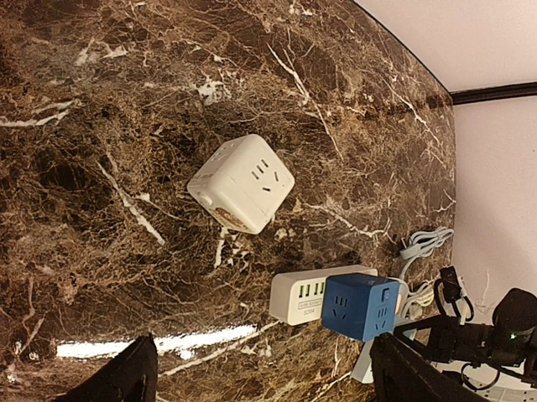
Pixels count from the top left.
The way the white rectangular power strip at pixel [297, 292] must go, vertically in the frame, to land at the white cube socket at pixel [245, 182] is up.
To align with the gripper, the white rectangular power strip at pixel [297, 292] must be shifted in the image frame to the left.
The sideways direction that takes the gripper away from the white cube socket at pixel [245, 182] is right.
